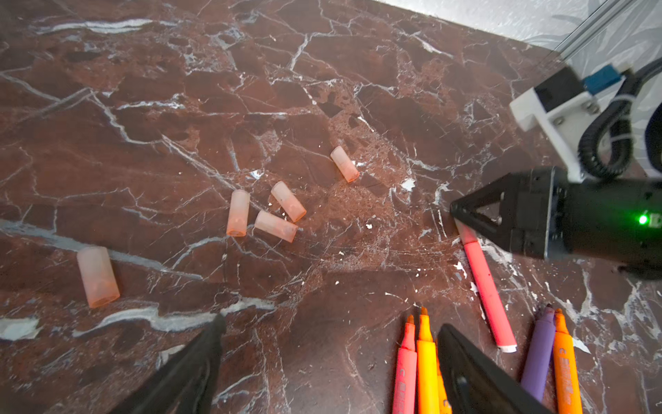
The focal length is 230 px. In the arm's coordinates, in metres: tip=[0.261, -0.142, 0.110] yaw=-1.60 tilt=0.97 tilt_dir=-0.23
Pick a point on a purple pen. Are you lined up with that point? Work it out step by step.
Purple pen: at (539, 358)
Going straight down, the gripper lands at: (291, 338)
Gap right in the image ≈ 0.236 m
Gap up in the image ≈ -0.019 m
Image right, in the arm's axes = (cos(yaw), sin(yaw)) = (cos(-1.60), sin(-1.60)) = (-0.029, -1.000)
Image up, in the arm's axes = (-sin(yaw), cos(yaw)) = (1.000, -0.029)
Move = gap right × image right + gap up × image up = 0.236 × (-0.029, -1.000) + (-0.019) × (1.000, -0.029) = (-0.026, -0.235) m
Target = tip + move = (0.261, -0.142) + (-0.026, -0.235) = (0.235, -0.377) m
Length of the move = √((-0.026)² + (-0.235)²) = 0.236 m
Lined up (within 0.02 m)? 0.236 ≥ 0.02, so no
